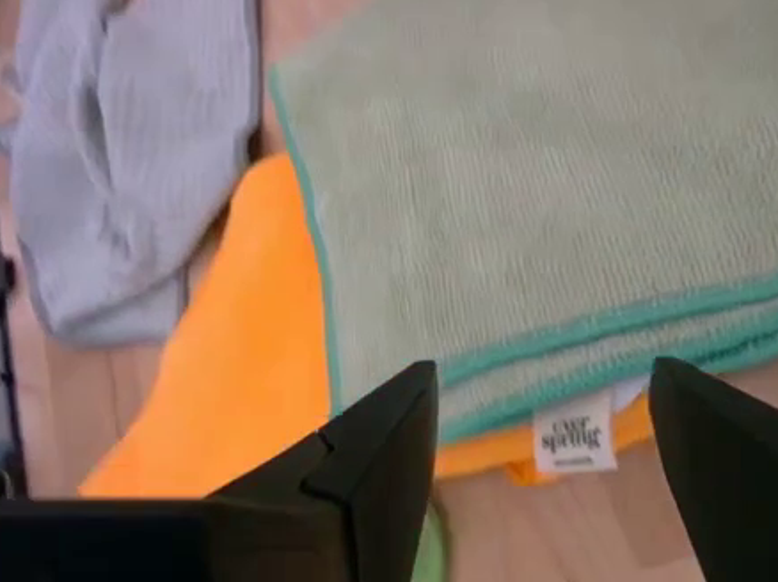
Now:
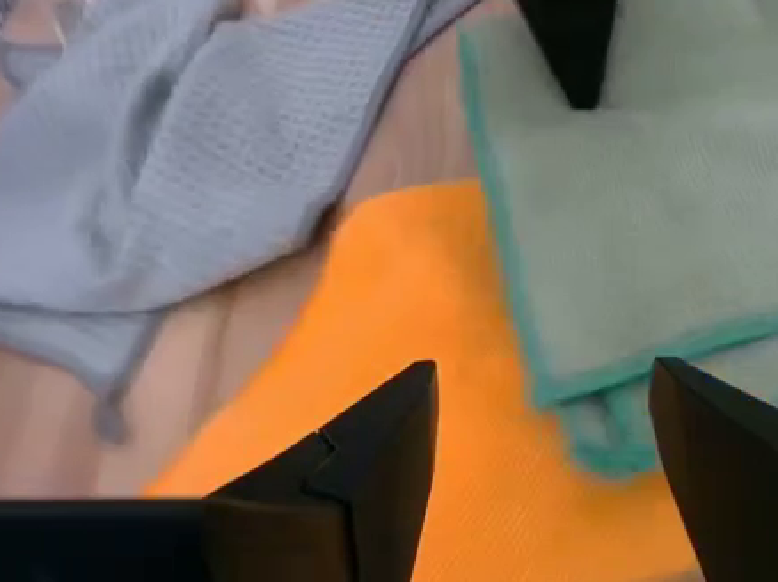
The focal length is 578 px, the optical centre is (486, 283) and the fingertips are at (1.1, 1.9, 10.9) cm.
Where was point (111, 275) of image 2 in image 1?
[134, 259]
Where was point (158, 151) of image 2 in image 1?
[114, 149]
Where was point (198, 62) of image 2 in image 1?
[107, 61]
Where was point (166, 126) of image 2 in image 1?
[108, 127]
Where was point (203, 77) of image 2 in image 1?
[116, 70]
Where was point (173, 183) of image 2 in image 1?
[138, 170]
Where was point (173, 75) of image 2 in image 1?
[94, 81]
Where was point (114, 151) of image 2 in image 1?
[89, 167]
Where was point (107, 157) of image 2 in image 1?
[89, 175]
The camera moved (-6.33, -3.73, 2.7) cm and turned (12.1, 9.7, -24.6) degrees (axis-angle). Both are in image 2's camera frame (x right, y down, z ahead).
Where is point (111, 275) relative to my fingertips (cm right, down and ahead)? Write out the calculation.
Match in image 1: (134, 259)
Lens distortion: small
Corrected for the turn = (134, 259) rotated by (-12.1, -9.7, 24.6) degrees = (15, 199)
Disparity in x = 15 - 111 = -96 px
Pixels from centre = 15 - 486 = -471 px
Depth = (focal length * move right - pixels from centre * move ahead) / disparity = (578 * (-6.33) - (-471) * 2.7) / (-96) = (-3658.74 - (-1271.7)) / (-96) = -2387.04 / (-96) = 24.9 cm
Right of the camera ~ -16.4 cm
Down from the camera ~ -0.3 cm
From the fingertips = (right, down, depth) - fingertips = (-16.4, -0.3, 24.9) - (1.1, 1.9, 10.9) = (-17.5, -2.2, 14.0) cm
Is that point where the fingertips would close? no
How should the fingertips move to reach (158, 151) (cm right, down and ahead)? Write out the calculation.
Match in image 1: (114, 149)
Lens distortion: small
Corrected for the turn = (114, 149) rotated by (-12.1, -9.7, 24.6) degrees = (62, 90)
Disparity in x = 62 - 158 = -96 px
Pixels from centre = 62 - 486 = -424 px
Depth = (focal length * move right - pixels from centre * move ahead) / disparity = (578 * (-6.33) - (-424) * 2.7) / (-96) = (-3658.74 - (-1144.8)) / (-96) = -2513.94 / (-96) = 26.2 cm
Right of the camera = (x - centre x) * depth / focal length = (158 - 486) * 26.2 / 578 = -14.9 cm
Down from the camera = (y - centre y) * depth / focal length = (151 - 283) * 26.2 / 578 = -6.0 cm
From the fingertips = (right, down, depth) - fingertips = (-14.9, -6.0, 26.2) - (1.1, 1.9, 10.9) = (-16.0, -7.9, 15.3) cm
Is that point where the fingertips would close? no
